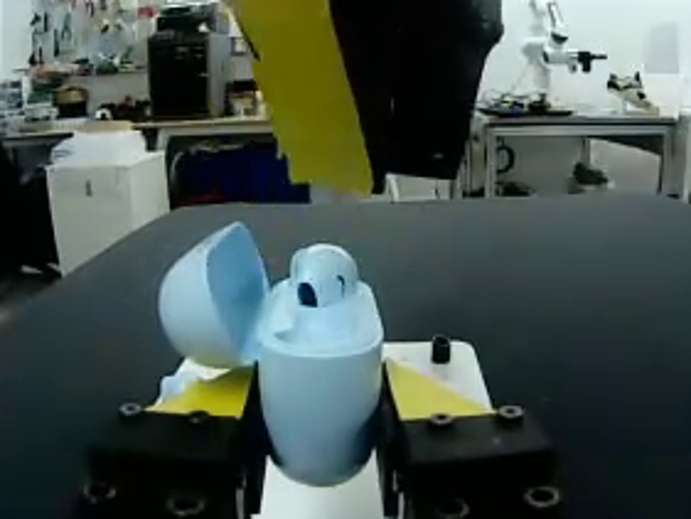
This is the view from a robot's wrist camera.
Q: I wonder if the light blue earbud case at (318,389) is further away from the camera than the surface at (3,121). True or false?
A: False
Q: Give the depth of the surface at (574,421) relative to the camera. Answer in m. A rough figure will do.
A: It's about 0.23 metres away.
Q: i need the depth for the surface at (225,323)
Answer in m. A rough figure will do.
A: I'd say 0.10 metres.
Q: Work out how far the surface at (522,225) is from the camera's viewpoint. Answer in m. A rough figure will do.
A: 0.54 metres or so.
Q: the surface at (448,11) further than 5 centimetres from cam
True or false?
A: True
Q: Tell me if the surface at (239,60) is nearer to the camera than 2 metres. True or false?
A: False
